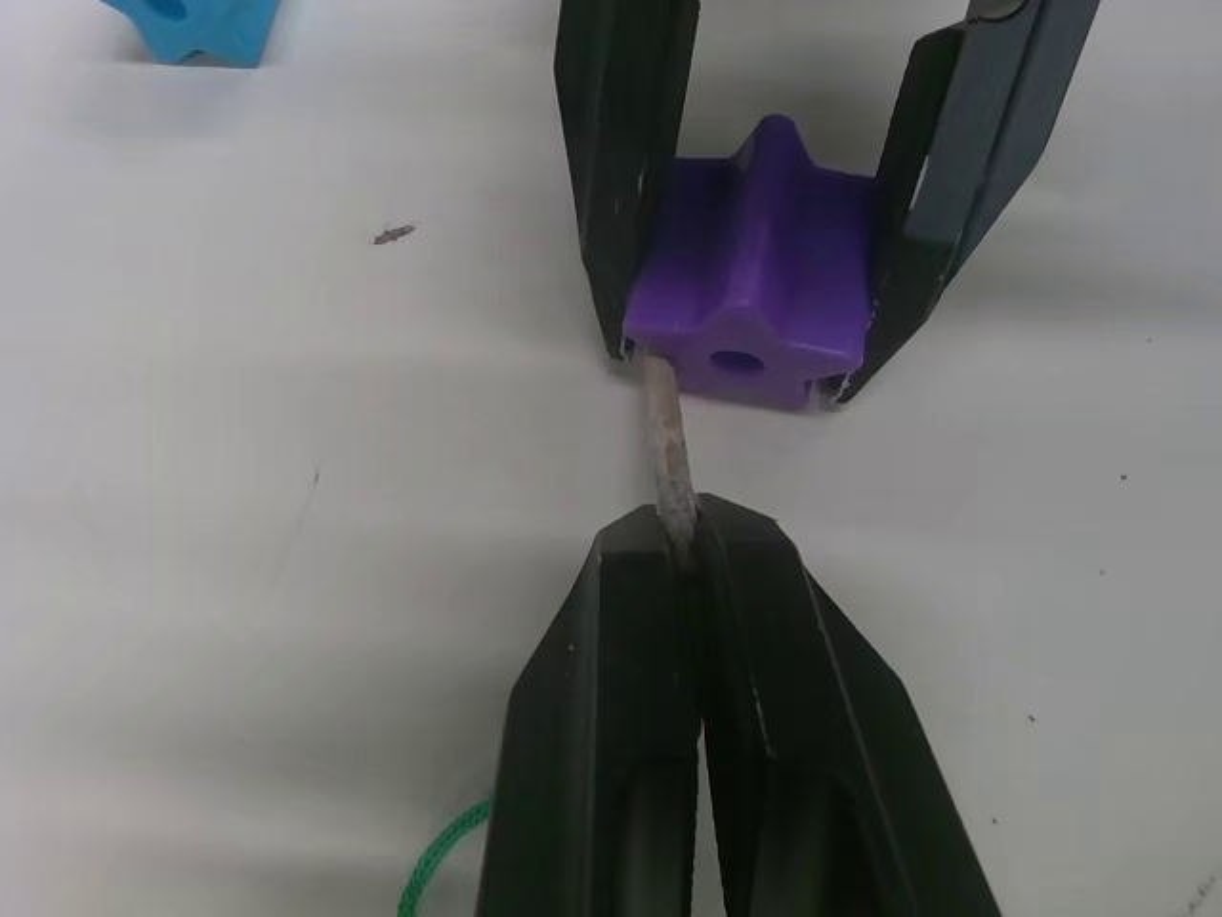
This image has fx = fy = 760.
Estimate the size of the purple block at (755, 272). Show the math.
Real size ≈ 3.9 cm
Endpoints: (733, 397), (783, 119)
Apparent size = sqrt((783 - 733)^2 + (397 - 119)^2) = 282 px
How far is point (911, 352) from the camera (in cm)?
11.7
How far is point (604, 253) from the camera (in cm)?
10.3
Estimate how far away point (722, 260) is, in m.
0.099
